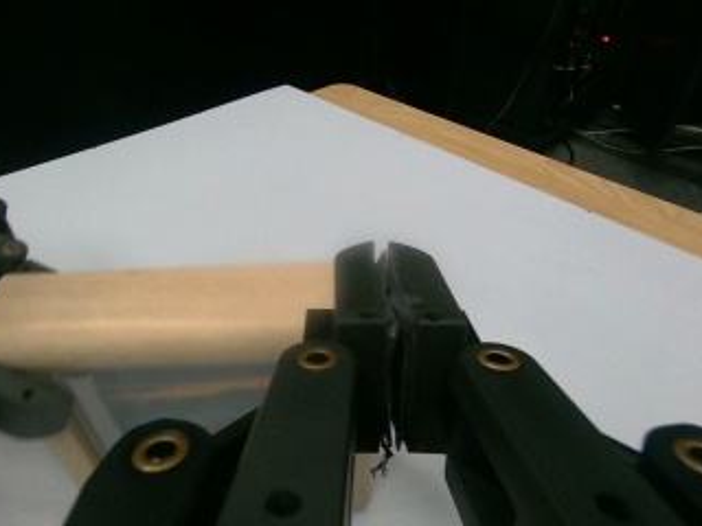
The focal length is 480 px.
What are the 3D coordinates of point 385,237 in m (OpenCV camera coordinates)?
(0.025, -0.019, 0.363)

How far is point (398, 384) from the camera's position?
0.266 ft

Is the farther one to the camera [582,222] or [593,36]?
[593,36]

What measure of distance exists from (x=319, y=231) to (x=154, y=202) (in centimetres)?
14.8

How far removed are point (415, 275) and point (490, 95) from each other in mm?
1605

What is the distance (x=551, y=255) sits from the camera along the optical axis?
1.137ft

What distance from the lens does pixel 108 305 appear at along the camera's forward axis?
0.14 metres

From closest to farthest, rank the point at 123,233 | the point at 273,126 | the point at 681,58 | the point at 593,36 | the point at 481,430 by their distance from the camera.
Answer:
the point at 481,430
the point at 123,233
the point at 273,126
the point at 681,58
the point at 593,36

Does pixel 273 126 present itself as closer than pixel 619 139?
Yes

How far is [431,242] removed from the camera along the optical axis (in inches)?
14.14

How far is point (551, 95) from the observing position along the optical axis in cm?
176.9

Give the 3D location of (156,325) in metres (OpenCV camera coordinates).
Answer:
(-0.055, 0.018, 0.132)

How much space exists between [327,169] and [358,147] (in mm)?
52

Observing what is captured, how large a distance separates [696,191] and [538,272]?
1.59 metres

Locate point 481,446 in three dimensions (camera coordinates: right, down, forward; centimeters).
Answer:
(1.7, 2.4, 6.2)

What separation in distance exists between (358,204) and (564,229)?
161 mm

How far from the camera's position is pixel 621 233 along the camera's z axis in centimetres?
36.6

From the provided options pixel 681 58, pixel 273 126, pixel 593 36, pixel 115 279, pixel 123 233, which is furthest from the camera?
pixel 593 36

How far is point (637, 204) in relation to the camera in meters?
0.43

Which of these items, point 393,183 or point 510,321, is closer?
point 510,321

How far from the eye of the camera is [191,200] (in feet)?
1.32

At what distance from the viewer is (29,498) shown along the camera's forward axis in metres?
0.21
